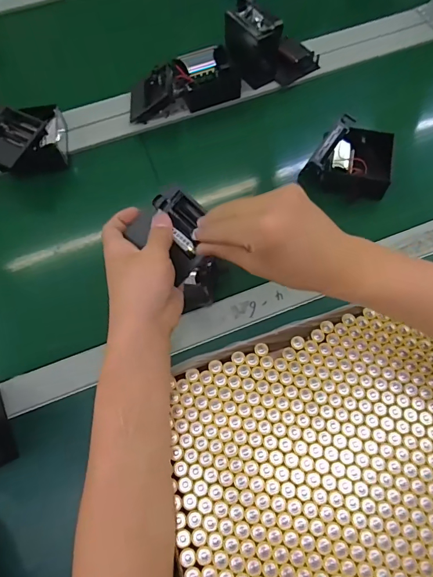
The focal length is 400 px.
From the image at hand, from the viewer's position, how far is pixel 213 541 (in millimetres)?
340

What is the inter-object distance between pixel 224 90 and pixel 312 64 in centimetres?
14.8

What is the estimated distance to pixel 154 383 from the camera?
343 mm

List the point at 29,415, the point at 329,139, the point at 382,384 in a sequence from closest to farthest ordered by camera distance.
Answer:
the point at 382,384 < the point at 29,415 < the point at 329,139

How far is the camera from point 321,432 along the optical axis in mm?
371

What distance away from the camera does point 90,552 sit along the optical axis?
0.304m

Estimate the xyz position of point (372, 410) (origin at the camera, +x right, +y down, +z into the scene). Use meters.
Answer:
(0.149, 0.116, 0.377)

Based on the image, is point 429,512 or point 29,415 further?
point 29,415

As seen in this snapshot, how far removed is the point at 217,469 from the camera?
362 mm

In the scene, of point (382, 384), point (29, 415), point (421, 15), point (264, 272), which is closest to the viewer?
point (264, 272)

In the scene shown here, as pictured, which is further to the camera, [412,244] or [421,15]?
[421,15]

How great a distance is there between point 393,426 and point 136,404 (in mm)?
240

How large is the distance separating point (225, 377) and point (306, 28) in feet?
4.133

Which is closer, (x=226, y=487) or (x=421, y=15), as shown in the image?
(x=226, y=487)

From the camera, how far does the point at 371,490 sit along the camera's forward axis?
13.87 inches

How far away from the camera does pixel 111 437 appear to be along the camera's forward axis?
1.054 feet

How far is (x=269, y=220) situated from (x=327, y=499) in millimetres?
250

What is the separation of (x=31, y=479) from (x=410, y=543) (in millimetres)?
374

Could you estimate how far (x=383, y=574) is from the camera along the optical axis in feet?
1.079

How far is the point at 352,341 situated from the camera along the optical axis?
40.5 centimetres

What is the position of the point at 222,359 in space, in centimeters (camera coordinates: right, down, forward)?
(0.6, 7.2, 40.1)

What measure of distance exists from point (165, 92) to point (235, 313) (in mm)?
345

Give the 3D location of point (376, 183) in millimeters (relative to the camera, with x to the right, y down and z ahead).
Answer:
(210, -137, 520)
